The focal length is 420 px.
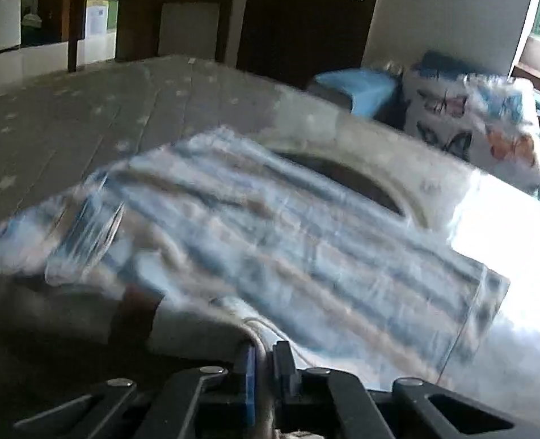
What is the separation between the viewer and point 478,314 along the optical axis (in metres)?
0.364

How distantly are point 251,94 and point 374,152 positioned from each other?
27.5 centimetres

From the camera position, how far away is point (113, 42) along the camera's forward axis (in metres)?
3.921

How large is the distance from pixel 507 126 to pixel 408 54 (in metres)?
0.755

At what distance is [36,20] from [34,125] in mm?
4647

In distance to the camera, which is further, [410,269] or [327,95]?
[327,95]

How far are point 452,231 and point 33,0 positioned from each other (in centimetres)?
518.9

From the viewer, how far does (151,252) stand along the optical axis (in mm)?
347

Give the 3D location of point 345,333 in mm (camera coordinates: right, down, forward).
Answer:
(57, 85, 306)

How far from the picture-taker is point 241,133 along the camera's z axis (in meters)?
0.616

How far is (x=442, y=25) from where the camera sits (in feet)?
6.044

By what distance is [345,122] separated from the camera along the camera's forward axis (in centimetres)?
73.4

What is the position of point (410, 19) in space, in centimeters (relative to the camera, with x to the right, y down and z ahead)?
(72.7, -104.6, 192.5)

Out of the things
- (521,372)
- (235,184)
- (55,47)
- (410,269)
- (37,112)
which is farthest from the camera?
(55,47)

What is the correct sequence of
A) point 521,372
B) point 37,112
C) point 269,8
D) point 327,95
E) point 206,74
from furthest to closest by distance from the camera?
point 269,8 > point 327,95 > point 206,74 > point 37,112 > point 521,372

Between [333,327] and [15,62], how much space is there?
4.144m

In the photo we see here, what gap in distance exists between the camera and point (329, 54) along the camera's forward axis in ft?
7.870

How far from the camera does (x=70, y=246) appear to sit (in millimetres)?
330

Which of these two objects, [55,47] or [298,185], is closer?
[298,185]

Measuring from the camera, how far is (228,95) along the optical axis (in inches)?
29.99

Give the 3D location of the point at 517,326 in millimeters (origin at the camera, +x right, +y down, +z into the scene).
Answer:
(246, 102, 356)

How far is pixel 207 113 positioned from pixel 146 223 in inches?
12.99

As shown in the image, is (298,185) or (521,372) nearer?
(521,372)
